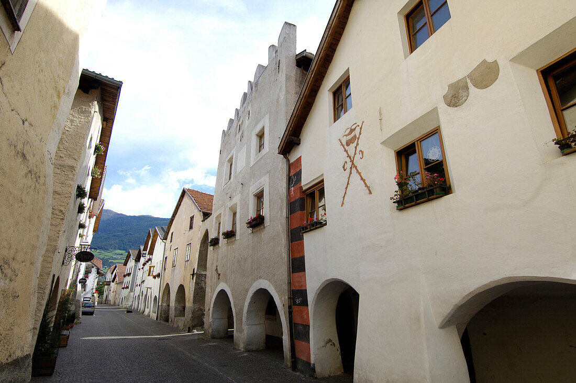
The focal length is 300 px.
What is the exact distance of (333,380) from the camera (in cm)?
636

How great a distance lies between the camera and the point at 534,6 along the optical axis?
351 cm

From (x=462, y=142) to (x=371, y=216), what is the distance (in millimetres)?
2016

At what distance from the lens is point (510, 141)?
11.5 feet

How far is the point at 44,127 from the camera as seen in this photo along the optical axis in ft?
15.0

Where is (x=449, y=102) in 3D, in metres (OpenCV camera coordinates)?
(2.36, -1.31, 4.37)

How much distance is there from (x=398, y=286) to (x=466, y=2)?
171 inches

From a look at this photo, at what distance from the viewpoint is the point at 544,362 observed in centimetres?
461

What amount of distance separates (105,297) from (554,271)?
8519cm

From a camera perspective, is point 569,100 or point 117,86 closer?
point 569,100

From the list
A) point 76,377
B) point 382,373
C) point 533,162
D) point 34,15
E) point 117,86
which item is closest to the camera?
point 533,162

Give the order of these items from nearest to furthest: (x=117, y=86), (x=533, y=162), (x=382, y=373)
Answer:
(x=533, y=162)
(x=382, y=373)
(x=117, y=86)

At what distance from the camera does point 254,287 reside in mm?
9922

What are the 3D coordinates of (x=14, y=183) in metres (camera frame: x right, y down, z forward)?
(-3.46, -0.10, 3.77)

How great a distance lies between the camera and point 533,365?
471cm

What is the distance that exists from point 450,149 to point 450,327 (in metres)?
2.47

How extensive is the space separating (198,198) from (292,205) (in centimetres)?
1400

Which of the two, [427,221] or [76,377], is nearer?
[427,221]

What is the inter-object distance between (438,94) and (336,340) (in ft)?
18.5

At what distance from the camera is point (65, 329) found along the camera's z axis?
12961 mm

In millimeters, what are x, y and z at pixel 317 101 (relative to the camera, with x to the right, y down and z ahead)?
(812, -2502, 8312)

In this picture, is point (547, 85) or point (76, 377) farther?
point (76, 377)

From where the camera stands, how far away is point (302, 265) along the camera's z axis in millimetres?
7715
